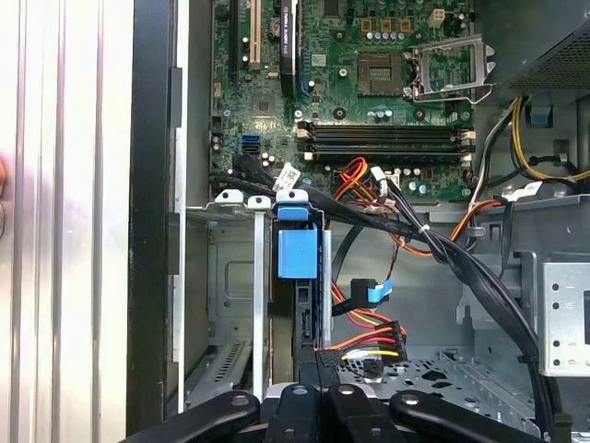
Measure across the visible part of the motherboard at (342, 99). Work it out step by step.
Real span ≈ 23.9 cm
Opposite edges: (212, 98), (468, 101)
Span in the image = √((468 - 212)² + (101 - 98)²) = 256 px
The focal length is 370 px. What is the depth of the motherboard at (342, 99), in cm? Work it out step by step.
Distance = focal length · real span / span in the image = 370 · 23.9 / 256 = 34.5 cm
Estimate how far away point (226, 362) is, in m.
0.282
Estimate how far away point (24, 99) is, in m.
0.362
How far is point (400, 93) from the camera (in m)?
0.342
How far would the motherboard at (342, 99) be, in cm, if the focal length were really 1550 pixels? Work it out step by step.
Distance = focal length · real span / span in the image = 1550 · 23.9 / 256 = 144.7 cm
